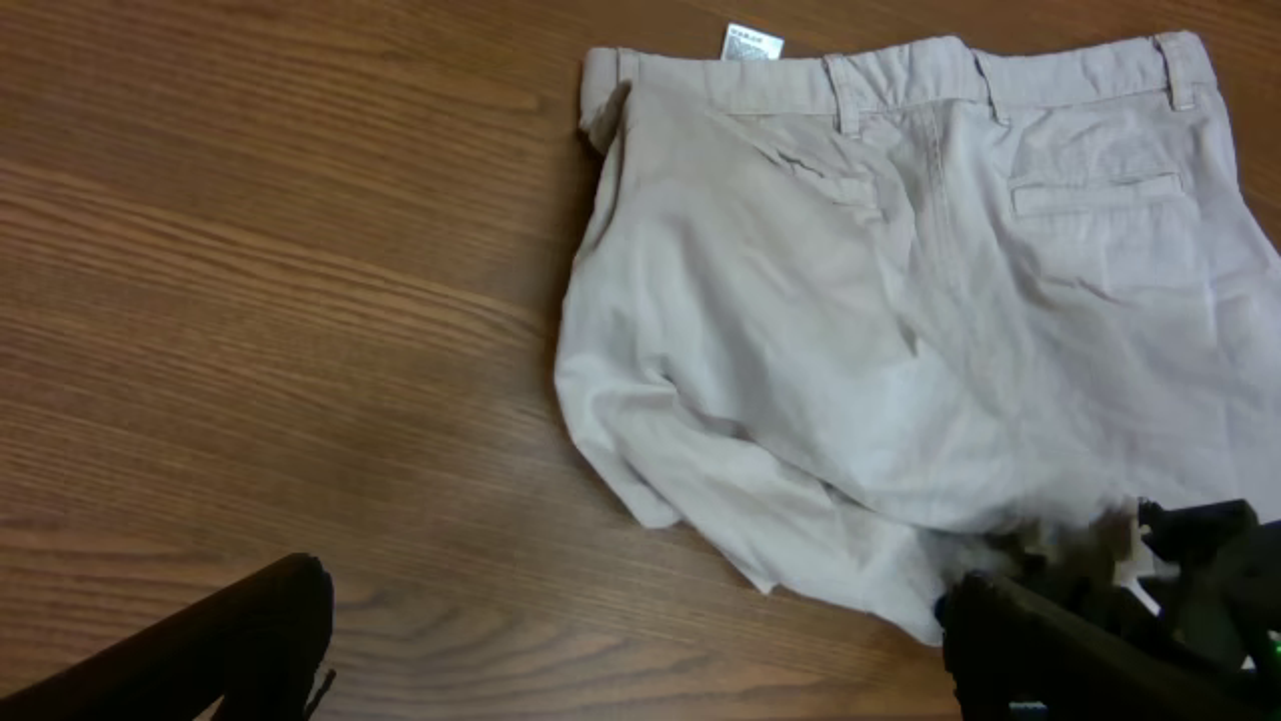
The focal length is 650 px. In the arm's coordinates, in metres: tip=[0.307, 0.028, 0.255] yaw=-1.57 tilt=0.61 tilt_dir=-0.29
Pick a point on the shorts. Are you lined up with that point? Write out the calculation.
Shorts: pixel (789, 377)
Spot straight below the gripper: (543, 483)
Offset right in the image ≈ 0.112 m
Offset up in the image ≈ 0.054 m
Image right, in the arm's axes = (cos(yaw), sin(yaw)) = (cos(-1.57), sin(-1.57)) = (0.001, -1.000)
Image up, in the arm's axes = (-sin(yaw), cos(yaw)) = (1.000, 0.001)
Move = offset right * image right + offset up * image up = 0.112 * (0.001, -1.000) + 0.054 * (1.000, 0.001) = (0.054, -0.112) m
New position = tip + move = (0.307, 0.028) + (0.054, -0.112) = (0.361, -0.084) m
Distance to move = sqrt(0.054^2 + (-0.112)^2) = 0.124 m
Lined up (within 0.02 m)? 0.124 >= 0.02, so no
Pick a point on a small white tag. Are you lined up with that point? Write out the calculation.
Small white tag: pixel (749, 47)
Spot straight below the gripper: (543, 483)
Offset right in the image ≈ 0.121 m
Offset up in the image ≈ 0.271 m
Image right, in the arm's axes = (cos(yaw), sin(yaw)) = (cos(-1.57), sin(-1.57)) = (0.001, -1.000)
Image up, in the arm's axes = (-sin(yaw), cos(yaw)) = (1.000, 0.001)
Move = offset right * image right + offset up * image up = 0.121 * (0.001, -1.000) + 0.271 * (1.000, 0.001) = (0.271, -0.121) m
New position = tip + move = (0.307, 0.028) + (0.271, -0.121) = (0.578, -0.093) m
Distance to move = sqrt(0.271^2 + (-0.121)^2) = 0.297 m
Lined up (within 0.02 m)? 0.297 >= 0.02, so no
